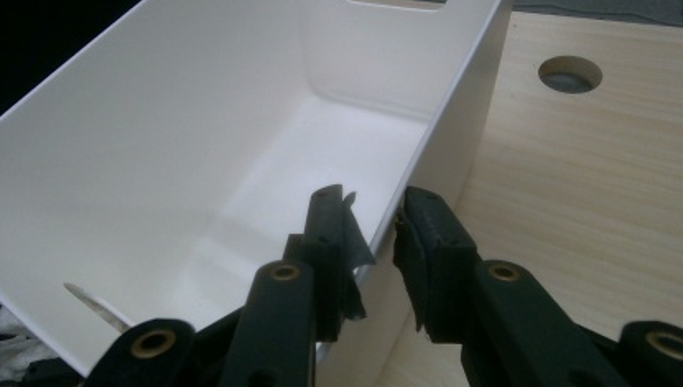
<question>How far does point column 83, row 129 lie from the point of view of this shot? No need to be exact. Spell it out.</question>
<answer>one hundred ninety-one millimetres</answer>
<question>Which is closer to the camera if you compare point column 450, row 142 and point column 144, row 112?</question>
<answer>point column 450, row 142</answer>
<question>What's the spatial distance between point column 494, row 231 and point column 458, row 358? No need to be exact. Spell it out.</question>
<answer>eighty-seven millimetres</answer>
